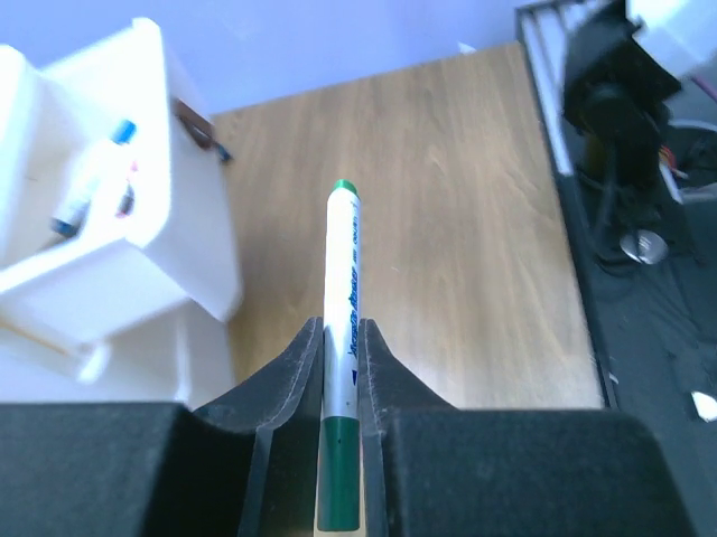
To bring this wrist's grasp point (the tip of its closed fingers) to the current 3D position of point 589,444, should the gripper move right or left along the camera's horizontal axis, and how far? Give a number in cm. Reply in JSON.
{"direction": "right", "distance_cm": 2.3}

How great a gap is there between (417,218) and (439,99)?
191mm

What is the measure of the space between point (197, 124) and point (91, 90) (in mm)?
149

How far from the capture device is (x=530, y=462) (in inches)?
1.24

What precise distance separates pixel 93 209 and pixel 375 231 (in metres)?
0.255

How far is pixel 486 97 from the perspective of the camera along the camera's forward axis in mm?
522

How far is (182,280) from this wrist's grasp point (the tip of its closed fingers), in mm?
120

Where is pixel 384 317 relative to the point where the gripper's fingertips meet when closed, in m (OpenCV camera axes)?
(0.028, 0.021, 0.253)

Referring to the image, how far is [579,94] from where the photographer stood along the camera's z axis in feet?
1.043

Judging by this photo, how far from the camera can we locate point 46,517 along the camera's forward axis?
0.096ft

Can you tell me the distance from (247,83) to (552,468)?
30.19 inches

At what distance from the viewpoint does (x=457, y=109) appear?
528mm

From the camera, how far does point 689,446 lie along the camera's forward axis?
0.922ft

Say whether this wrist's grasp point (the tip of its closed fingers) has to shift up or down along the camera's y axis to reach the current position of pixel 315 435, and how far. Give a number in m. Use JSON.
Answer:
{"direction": "down", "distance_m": 0.019}

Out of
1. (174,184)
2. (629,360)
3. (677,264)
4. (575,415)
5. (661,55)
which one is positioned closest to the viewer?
(575,415)

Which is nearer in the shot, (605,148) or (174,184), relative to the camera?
(174,184)

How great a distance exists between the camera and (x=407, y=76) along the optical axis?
595 mm

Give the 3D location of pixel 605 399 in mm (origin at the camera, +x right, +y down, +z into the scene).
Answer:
(175, 90, 312)

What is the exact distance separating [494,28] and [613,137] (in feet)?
1.207

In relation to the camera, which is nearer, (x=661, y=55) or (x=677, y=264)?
(x=661, y=55)

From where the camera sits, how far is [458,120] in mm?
517

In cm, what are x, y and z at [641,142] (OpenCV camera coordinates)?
(21.2, -10.0, 32.9)

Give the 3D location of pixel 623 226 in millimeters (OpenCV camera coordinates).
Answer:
(224, -41, 371)

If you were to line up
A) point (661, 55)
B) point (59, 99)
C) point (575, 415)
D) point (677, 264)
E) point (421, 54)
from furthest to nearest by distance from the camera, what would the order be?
1. point (421, 54)
2. point (59, 99)
3. point (677, 264)
4. point (661, 55)
5. point (575, 415)

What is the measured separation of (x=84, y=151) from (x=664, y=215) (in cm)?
51.9

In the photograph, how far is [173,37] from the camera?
2.121 feet
